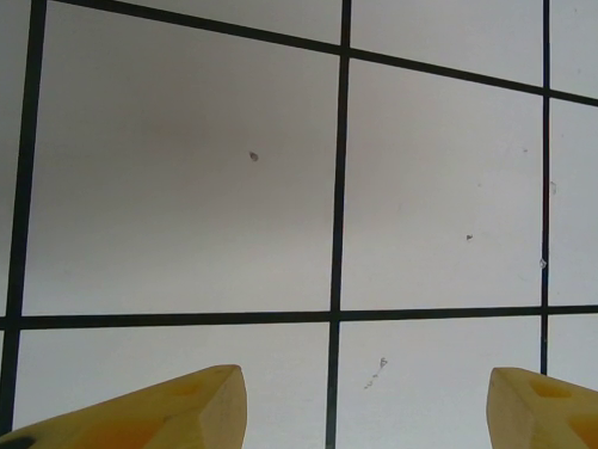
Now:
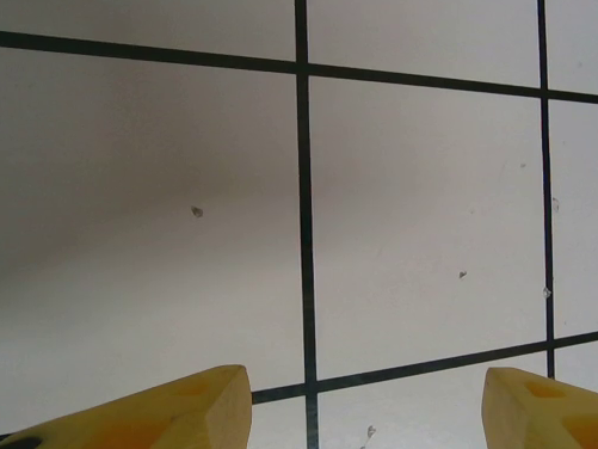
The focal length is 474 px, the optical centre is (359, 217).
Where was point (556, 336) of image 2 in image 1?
[550, 303]
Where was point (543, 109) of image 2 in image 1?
[545, 105]
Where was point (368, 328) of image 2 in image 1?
[386, 274]
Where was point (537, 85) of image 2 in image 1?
[540, 84]
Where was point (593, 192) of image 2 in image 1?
[587, 181]
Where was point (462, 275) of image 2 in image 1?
[469, 238]
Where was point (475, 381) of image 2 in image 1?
[476, 333]
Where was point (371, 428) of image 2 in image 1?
[384, 359]
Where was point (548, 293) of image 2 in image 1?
[544, 264]
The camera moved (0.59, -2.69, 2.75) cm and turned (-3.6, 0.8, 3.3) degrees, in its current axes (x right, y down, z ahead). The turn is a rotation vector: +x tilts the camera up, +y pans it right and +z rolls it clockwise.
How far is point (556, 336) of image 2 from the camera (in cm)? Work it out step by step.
Match in image 1: (550, 303)
Lens distortion: small
With the camera's turn undone = (550, 303) rotated by (3.6, -0.8, -3.3) degrees = (544, 261)
Shift in y = 261 - 336 = -75 px
Pixels from centre = 261 - 217 = 44 px
Depth = (focal length · move down - pixels from centre · move ahead) / shift = (474 · (-2.69) - 44 · 2.75) / (-75) = (-1275.06 - 121) / (-75) = -1396.06 / (-75) = 18.6 cm
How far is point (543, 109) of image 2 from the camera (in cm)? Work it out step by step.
Match in image 1: (545, 105)
Lens distortion: small
With the camera's turn undone = (545, 105) rotated by (3.6, -0.8, -3.3) degrees = (533, 63)
Shift in y = 63 - 109 = -46 px
Pixels from centre = 63 - 217 = -154 px
Depth = (focal length · move down - pixels from centre · move ahead) / shift = (474 · (-2.69) - (-154) · 2.75) / (-46) = (-1275.06 - (-423.5)) / (-46) = -851.56 / (-46) = 18.5 cm
